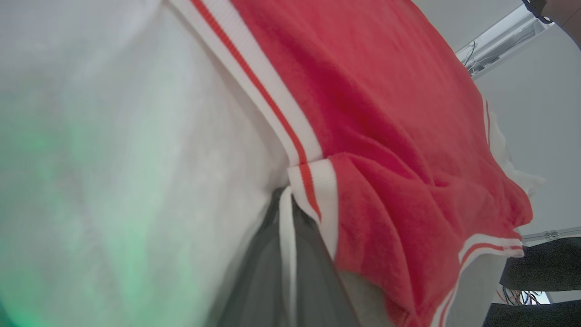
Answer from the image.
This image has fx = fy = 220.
What is the depth value of the point at (334, 30) (metres)? Leave out the unit.
0.136
How far does the point at (439, 165) lie from the point of view of this shot (metres)? Leave out the unit.
0.153
Estimate the distance from the camera to the point at (339, 42). I need it in metres. Leave out the unit.
0.136
What is the direct line distance between the point at (334, 30) and the point at (439, 165) (metres)? Leave out the unit.
0.113
Give me the range from the camera to the point at (342, 41). I need it in metres. Leave out the unit.
0.137
Estimate the real-world distance between the point at (339, 42) and the point at (342, 41). I need it in metres. Leave out the unit.
0.003
